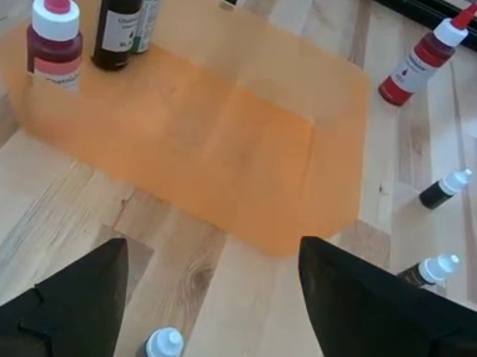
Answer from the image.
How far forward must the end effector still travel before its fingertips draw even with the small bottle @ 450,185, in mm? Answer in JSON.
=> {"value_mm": 248}
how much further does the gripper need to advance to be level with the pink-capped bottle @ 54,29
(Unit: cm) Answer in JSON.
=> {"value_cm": 16}
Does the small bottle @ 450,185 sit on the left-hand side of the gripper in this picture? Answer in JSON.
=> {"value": false}
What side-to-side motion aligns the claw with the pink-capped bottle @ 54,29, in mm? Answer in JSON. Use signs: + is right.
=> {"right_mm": -84}
